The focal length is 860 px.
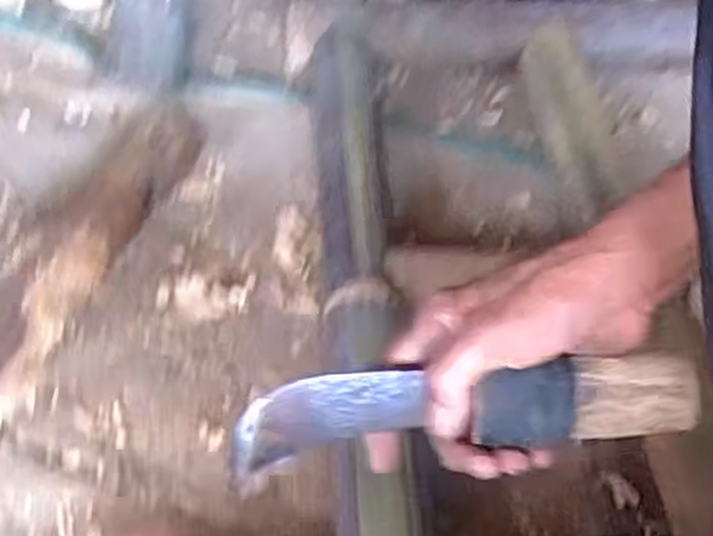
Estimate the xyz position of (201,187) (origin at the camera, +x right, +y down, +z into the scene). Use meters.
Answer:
(-0.145, -0.076, 0.805)

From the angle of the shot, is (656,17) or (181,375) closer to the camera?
(181,375)

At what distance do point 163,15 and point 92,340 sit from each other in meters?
0.315

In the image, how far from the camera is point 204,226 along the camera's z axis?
0.773 meters

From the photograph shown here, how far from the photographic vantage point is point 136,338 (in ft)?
2.251

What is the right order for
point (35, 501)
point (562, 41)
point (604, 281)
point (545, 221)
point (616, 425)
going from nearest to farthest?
point (604, 281)
point (616, 425)
point (35, 501)
point (545, 221)
point (562, 41)

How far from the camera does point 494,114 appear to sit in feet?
2.927

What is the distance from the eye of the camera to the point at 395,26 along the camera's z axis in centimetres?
88.5

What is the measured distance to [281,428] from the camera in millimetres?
441

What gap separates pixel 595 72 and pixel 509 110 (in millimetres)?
103

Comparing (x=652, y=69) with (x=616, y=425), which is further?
(x=652, y=69)

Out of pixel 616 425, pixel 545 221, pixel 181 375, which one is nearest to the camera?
pixel 616 425

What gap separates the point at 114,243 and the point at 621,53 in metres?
0.553

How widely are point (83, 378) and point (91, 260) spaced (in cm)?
9.5

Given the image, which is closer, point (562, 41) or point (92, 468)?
point (92, 468)

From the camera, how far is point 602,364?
0.443 metres

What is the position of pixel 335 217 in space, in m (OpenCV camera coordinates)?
(-0.018, -0.041, 0.712)

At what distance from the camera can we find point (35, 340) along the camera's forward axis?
2.042ft

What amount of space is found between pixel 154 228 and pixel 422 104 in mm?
319

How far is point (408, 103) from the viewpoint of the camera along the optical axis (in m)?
0.889

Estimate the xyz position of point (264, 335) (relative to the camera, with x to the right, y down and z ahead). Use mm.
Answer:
(-74, 54, 692)

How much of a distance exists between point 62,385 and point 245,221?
0.754 ft

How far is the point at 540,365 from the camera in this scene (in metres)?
0.423
